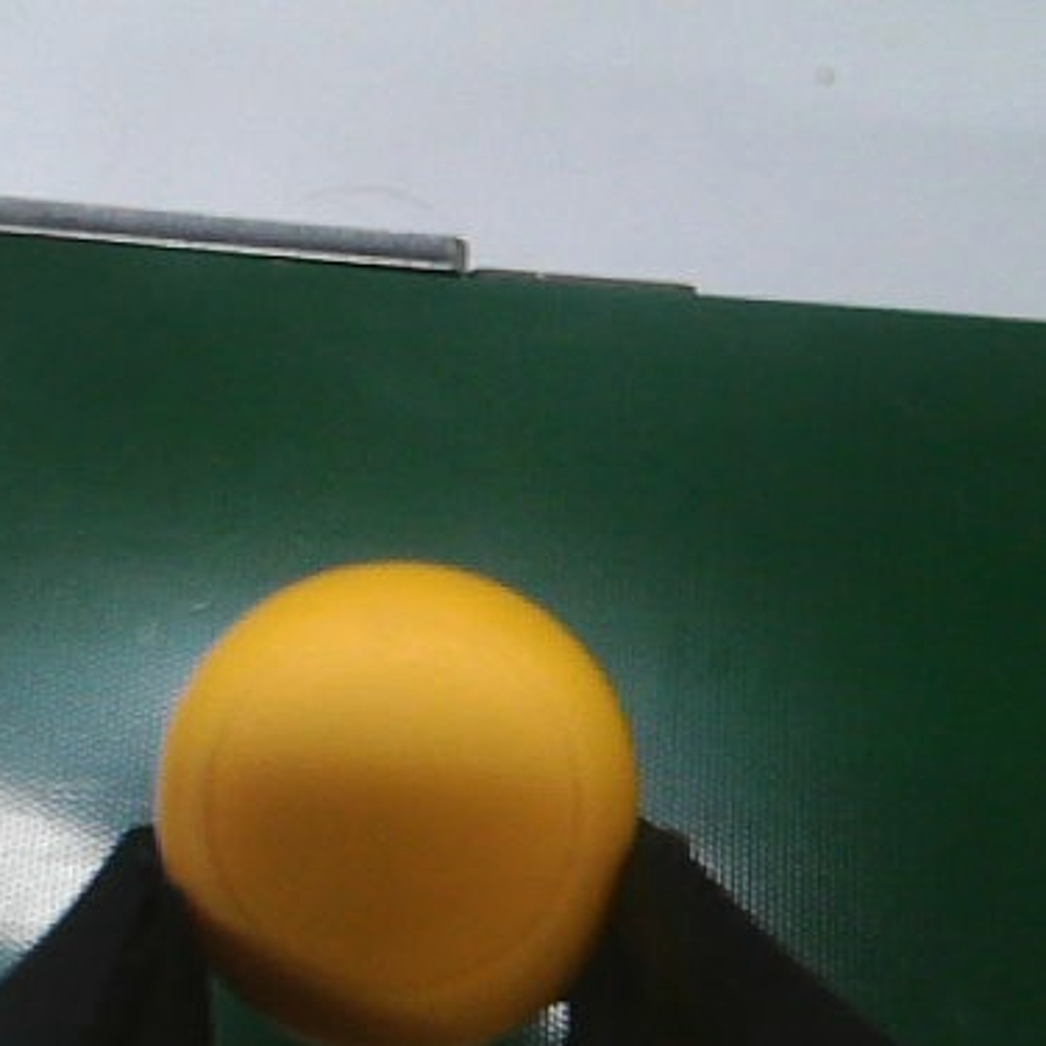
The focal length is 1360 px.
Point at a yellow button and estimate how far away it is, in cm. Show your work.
Position in the image: (399, 794)
Edge pixels: (171, 728), (610, 889)
Apparent span = √((610 - 171)² + (889 - 728)²) = 468 px
Real span ≈ 4.0 cm
Distance = focal length · real span / apparent span = 1360 · 4.0 / 468 = 11.6 cm
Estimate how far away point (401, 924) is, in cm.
10.9
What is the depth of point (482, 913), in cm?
9.5
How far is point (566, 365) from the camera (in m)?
0.202
